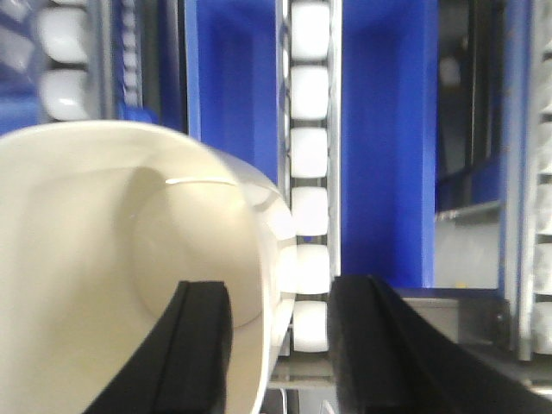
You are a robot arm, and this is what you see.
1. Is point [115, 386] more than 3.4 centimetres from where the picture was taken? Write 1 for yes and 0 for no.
1
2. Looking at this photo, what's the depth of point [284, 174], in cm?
around 25.9 centimetres
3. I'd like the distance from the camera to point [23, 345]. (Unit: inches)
around 8.3 inches
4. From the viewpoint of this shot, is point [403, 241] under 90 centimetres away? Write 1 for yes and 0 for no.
1
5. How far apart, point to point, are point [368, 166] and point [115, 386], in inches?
around 27.1 inches
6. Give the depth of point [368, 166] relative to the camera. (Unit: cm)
around 73.2 centimetres
